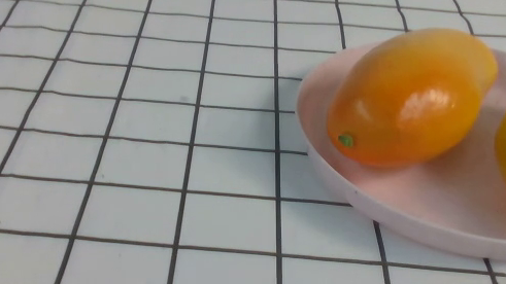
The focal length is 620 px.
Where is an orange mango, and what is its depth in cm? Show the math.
Position in the image: (413, 98)
Opposite edges: (353, 68), (470, 127)
Apparent size = √((470 − 353)² + (127 − 68)²) = 131 px
True size ≈ 6.5 cm
Distance = focal length × true size / apparent size = 620 × 6.5 / 131 = 30.8 cm
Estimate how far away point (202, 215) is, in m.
0.307
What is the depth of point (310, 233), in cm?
30.0
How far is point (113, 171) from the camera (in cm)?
33.0
